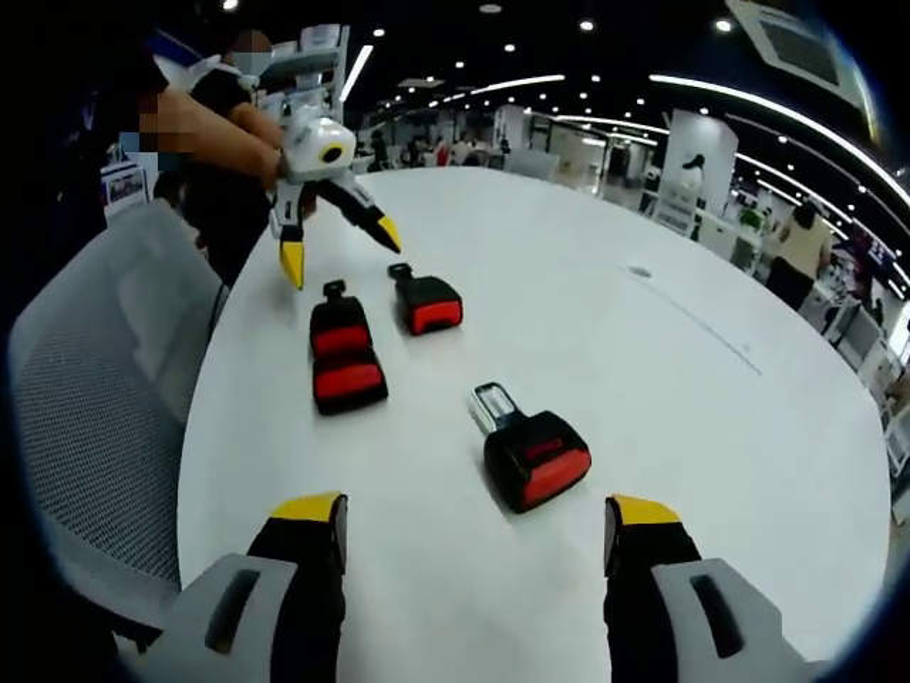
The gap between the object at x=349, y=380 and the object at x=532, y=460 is 5.8cm.
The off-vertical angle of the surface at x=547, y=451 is 79 degrees.
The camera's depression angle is 38 degrees.
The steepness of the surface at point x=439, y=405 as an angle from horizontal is 0 degrees.
